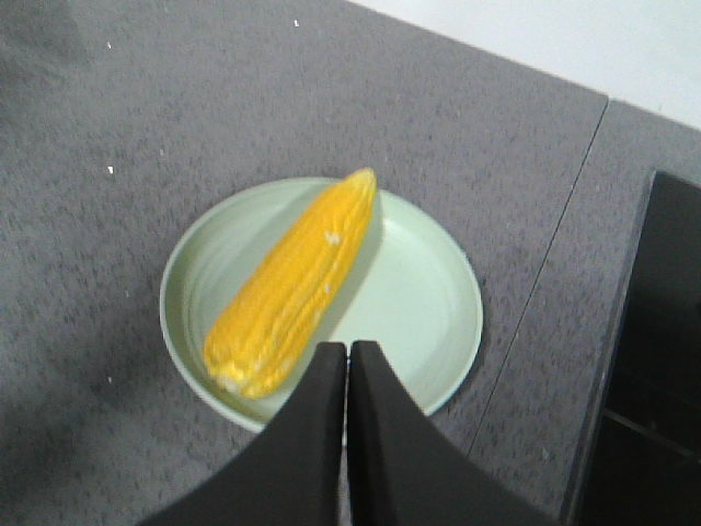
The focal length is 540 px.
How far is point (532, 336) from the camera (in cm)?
36.1
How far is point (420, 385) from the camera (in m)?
0.311
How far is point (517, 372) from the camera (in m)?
0.342
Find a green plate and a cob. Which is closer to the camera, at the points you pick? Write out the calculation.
Green plate: at (427, 285), depth ≈ 36.6 cm
Cob: at (294, 283), depth ≈ 30.9 cm
Compare the depths: 30.9 < 36.6
Closer: cob
